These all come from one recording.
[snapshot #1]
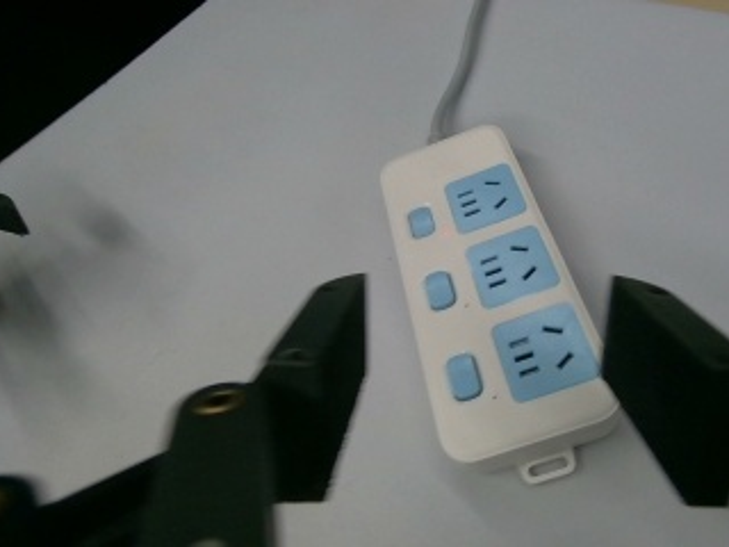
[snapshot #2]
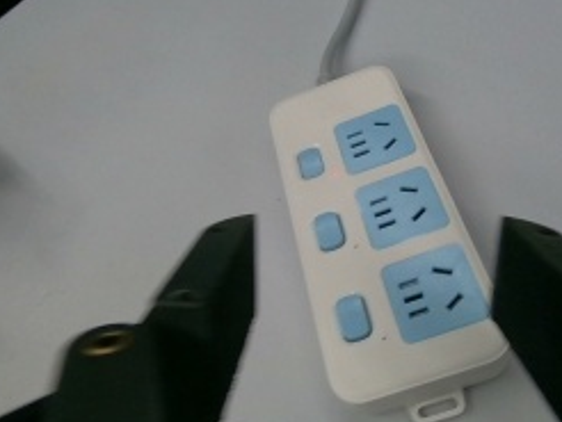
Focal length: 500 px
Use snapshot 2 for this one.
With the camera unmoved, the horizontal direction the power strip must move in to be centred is left.
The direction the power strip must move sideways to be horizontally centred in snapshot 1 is left.
